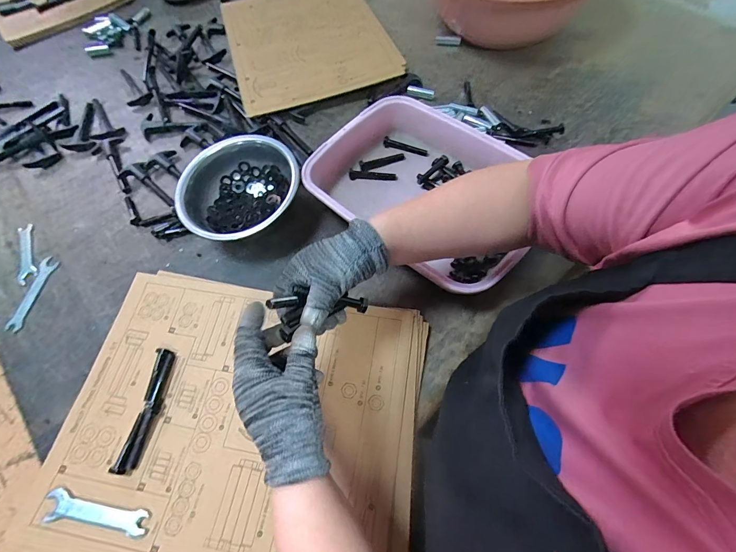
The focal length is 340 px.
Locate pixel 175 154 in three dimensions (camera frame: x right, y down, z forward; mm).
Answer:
(-344, -216, 596)

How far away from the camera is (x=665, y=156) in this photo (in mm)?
222

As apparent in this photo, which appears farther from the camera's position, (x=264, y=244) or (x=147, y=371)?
(x=264, y=244)

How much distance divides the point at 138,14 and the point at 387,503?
1.19 meters

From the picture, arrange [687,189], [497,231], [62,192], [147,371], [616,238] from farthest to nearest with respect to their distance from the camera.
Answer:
1. [62,192]
2. [147,371]
3. [497,231]
4. [616,238]
5. [687,189]

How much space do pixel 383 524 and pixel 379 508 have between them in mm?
14

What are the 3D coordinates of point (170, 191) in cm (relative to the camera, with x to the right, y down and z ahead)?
(-33.0, -14.1, 55.9)

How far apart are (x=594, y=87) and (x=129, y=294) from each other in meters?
0.85

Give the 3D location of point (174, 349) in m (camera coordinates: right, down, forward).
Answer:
(-0.240, 0.091, 0.415)

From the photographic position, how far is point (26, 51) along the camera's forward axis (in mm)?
813

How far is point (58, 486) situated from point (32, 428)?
0.09 meters

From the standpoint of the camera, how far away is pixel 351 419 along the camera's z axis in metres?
0.38

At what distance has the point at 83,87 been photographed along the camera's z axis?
2.347 ft

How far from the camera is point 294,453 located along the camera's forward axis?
241mm

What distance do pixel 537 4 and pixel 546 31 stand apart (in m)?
0.10

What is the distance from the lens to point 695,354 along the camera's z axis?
16.0 centimetres

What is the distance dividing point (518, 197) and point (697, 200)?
0.414 feet

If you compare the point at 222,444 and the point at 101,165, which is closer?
the point at 222,444

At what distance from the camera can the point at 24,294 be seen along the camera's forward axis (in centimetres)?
47.9

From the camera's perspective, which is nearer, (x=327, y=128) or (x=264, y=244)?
(x=264, y=244)

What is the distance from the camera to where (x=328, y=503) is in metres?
0.24

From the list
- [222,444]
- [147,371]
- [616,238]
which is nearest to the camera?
[616,238]

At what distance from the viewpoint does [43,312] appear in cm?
46.9
